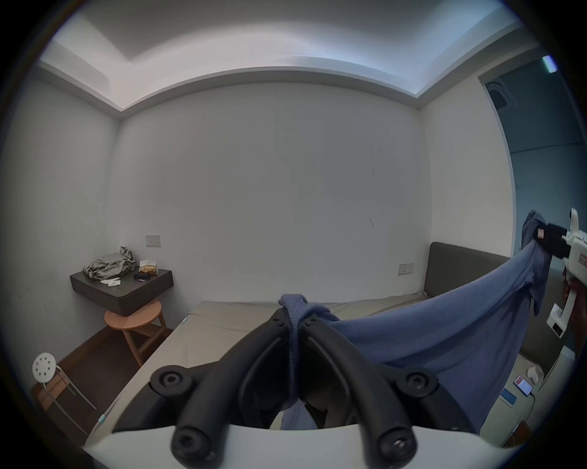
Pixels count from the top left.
Prompt: Checking: how far is the point at 216,107 from my camera right now?
A) 2.0 ft
B) 12.3 ft
C) 6.7 ft
D) 3.6 ft
Response: D

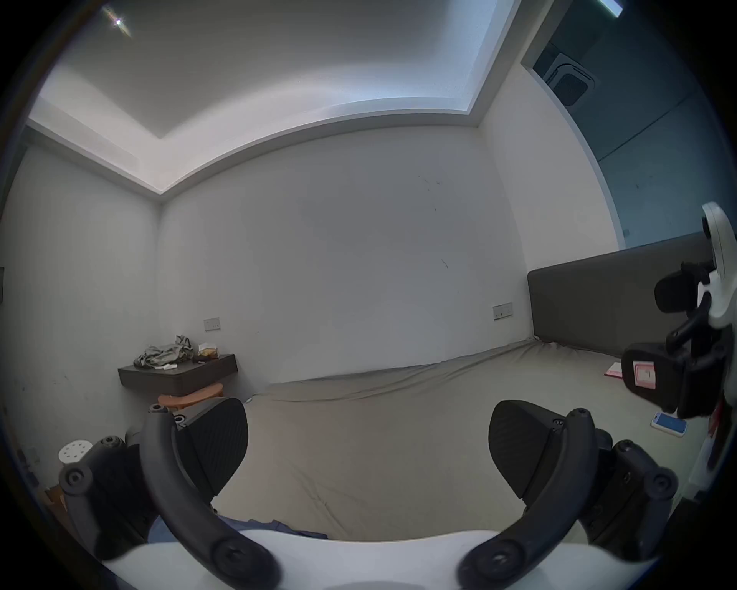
Prompt: Checking: how far is the point at 246,201 from my camera right now?
A) 17.6 ft
B) 4.8 ft
C) 9.2 ft
D) 33.6 ft
Response: B

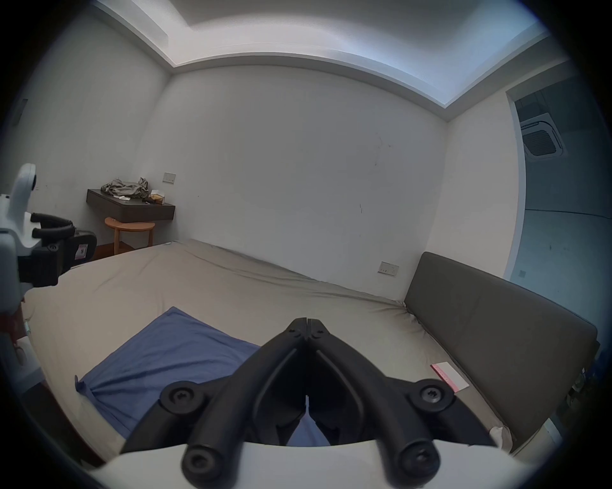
Prompt: Checking: how far is the point at 382,319 from my camera right now?
A) 1.9 ft
B) 6.2 ft
C) 11.2 ft
D) 3.4 ft
Response: D

